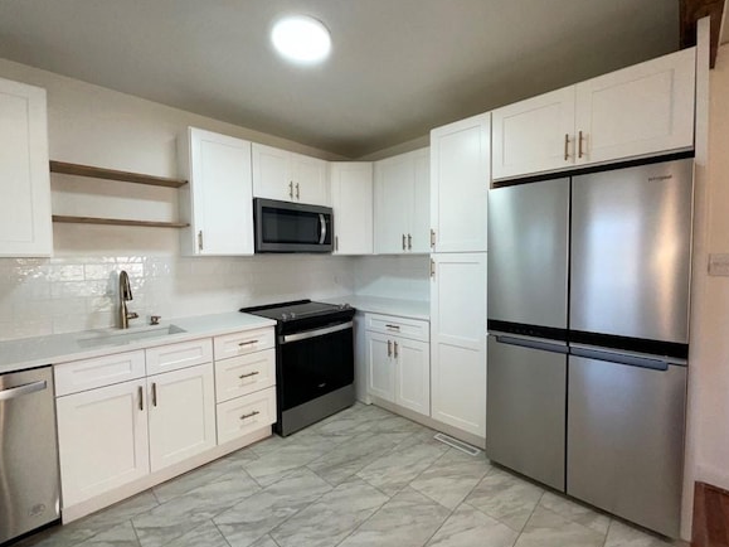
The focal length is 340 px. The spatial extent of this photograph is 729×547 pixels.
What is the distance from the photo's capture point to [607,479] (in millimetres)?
1767

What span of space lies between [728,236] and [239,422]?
3.20 m

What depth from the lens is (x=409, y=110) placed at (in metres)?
2.72

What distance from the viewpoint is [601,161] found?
5.89 ft

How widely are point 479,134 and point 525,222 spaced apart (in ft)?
2.30

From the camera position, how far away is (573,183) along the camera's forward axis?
1.81m

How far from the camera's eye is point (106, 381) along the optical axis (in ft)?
6.01

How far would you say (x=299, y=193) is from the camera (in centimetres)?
305

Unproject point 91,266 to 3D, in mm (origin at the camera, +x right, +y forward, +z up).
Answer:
(-1808, 2253, 45)

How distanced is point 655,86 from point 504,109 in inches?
28.8

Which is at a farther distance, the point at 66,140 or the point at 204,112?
the point at 204,112

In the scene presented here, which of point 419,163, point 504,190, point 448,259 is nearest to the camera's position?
point 504,190

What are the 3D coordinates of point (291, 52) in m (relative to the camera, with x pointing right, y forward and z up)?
(-0.40, 1.88, 1.21)

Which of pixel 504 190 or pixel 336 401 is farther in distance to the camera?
pixel 336 401

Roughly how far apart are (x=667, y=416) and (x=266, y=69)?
2.81 metres

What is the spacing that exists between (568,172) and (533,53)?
2.34 feet

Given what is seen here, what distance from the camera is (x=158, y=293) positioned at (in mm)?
2541

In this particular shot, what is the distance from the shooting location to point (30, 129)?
1785mm

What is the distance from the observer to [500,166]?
2168mm

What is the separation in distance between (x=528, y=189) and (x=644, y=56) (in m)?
1.06

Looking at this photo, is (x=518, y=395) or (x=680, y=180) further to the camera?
(x=518, y=395)

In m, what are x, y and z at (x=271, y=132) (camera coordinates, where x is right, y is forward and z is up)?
(-0.87, 3.18, 1.30)

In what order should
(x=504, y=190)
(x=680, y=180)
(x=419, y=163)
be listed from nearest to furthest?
1. (x=680, y=180)
2. (x=504, y=190)
3. (x=419, y=163)
